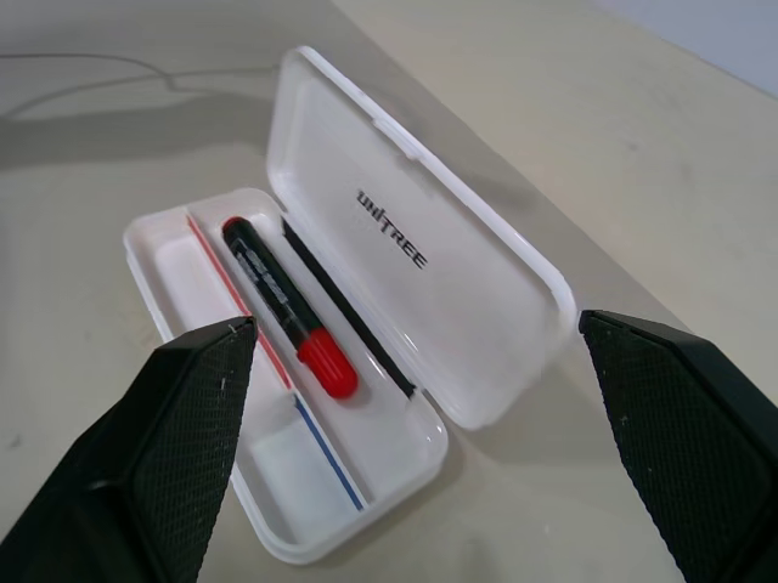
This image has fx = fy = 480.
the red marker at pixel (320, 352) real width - 1.7 cm.
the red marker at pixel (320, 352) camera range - 22.2 cm.
